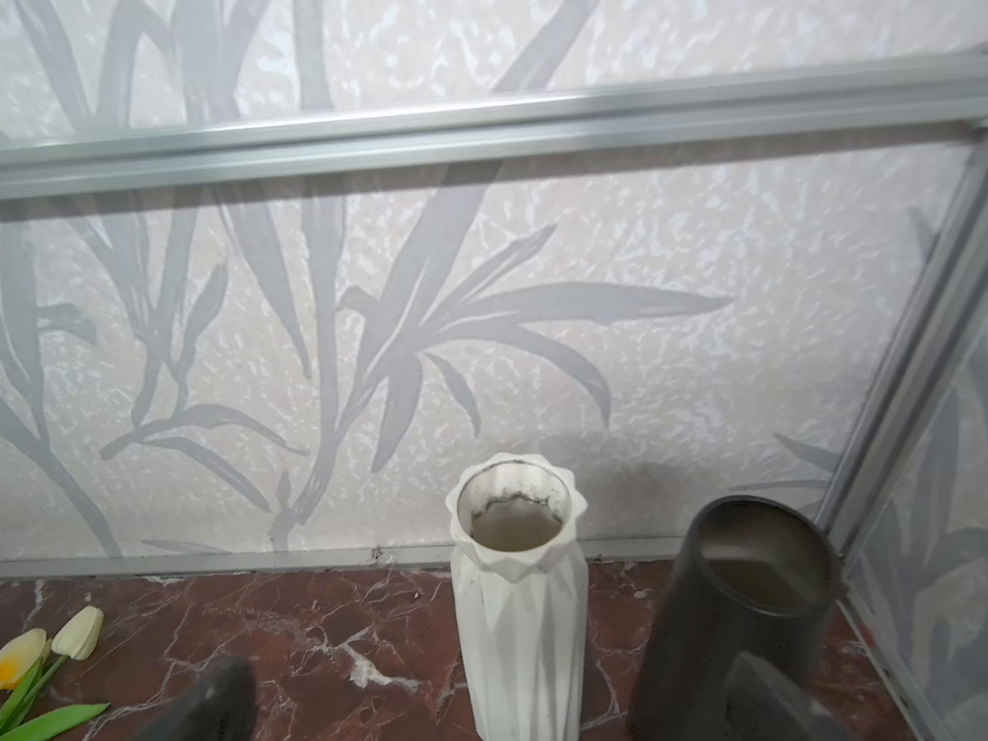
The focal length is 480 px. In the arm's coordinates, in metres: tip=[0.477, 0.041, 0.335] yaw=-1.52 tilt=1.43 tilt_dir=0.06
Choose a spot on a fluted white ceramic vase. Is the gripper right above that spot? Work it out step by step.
Fluted white ceramic vase: at (519, 621)
Spot straight below the gripper: below the image
Error right in the image ≈ 0.008 m
Error up in the image ≈ 0.094 m
Image right, in the arm's axes = (cos(yaw), sin(yaw)) = (cos(-1.52), sin(-1.52)) = (0.051, -0.999)
Image up, in the arm's axes = (-sin(yaw), cos(yaw)) = (0.999, 0.051)
Move = error right × image right + error up × image up = 0.008 × (0.051, -0.999) + 0.094 × (0.999, 0.051) = (0.094, -0.003) m
New position = tip + move = (0.477, 0.041) + (0.094, -0.003) = (0.571, 0.038) m
Distance to move = √(0.094² + (-0.003)²) = 0.094 m
Lined up (within 0.02 m)? 0.094 ≥ 0.02, so no
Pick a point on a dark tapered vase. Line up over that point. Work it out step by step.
Dark tapered vase: at (736, 639)
Spot straight below the gripper: below the image
Error right in the image ≈ 0.113 m
Error up in the image ≈ 0.082 m
Image right, in the arm's axes = (cos(yaw), sin(yaw)) = (cos(-1.52), sin(-1.52)) = (0.051, -0.999)
Image up, in the arm's axes = (-sin(yaw), cos(yaw)) = (0.999, 0.051)
Move = error right × image right + error up × image up = 0.113 × (0.051, -0.999) + 0.082 × (0.999, 0.051) = (0.088, -0.109) m
New position = tip + move = (0.477, 0.041) + (0.088, -0.109) = (0.565, -0.068) m
Distance to move = √(0.088² + (-0.109)²) = 0.140 m
Lined up already (within 0.02 m)? 0.140 ≥ 0.02, so no
